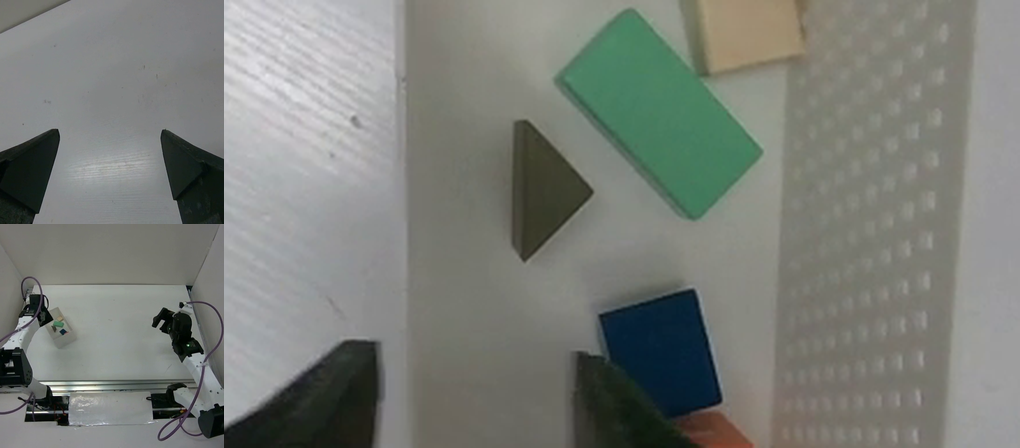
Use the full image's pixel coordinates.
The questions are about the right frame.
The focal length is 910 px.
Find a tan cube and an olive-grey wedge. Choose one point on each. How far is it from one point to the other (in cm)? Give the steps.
Tan cube: at (746, 10), depth ≈ 27.0 cm
Olive-grey wedge: at (545, 187), depth ≈ 26.1 cm
Difference across the image ≈ 8.1 cm
Depth difference = 27.0 - 26.1 = 0.9 cm
Total distance = √(difference across the image² + depth difference²) = √(8.1² + 0.9²) = 8.1 cm
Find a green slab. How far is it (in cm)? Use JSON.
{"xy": [661, 113], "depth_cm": 26.3}
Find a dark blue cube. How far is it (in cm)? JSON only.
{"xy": [661, 352], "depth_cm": 26.7}
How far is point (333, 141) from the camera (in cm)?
27.2
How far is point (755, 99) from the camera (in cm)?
27.9
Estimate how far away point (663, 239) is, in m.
0.28
